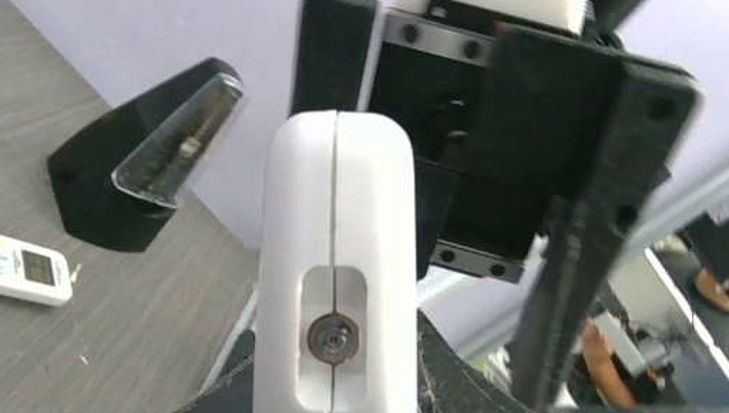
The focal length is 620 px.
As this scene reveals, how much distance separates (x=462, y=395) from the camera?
8.8 cm

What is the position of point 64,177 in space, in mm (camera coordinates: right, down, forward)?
(-285, -27, 587)

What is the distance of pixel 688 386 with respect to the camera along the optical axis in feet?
3.224

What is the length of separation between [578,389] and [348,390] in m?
1.518

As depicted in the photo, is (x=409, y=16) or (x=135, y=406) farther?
(x=135, y=406)

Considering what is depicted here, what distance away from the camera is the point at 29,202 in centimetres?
54.9

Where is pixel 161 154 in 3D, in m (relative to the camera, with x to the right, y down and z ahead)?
(-0.186, -0.047, 0.569)

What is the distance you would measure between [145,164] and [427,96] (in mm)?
426

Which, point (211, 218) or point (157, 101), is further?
point (211, 218)

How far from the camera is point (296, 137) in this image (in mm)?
76

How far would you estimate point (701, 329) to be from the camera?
2.974 feet

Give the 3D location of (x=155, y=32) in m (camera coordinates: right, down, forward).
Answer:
(-0.262, -0.218, 0.784)

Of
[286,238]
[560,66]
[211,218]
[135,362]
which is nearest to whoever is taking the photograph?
[286,238]

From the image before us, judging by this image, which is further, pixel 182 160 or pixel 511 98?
pixel 182 160

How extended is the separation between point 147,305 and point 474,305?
0.484 metres

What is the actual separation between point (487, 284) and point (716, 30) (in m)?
0.431

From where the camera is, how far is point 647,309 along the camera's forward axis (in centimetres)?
97.1

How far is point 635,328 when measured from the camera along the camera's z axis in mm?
985

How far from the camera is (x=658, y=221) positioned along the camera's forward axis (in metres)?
0.810

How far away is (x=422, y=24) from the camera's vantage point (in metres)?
0.193

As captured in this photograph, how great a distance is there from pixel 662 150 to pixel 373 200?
13.3 centimetres

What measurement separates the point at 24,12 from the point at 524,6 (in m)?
0.782

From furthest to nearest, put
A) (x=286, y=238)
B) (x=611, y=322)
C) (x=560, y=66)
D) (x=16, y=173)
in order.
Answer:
(x=611, y=322), (x=16, y=173), (x=560, y=66), (x=286, y=238)
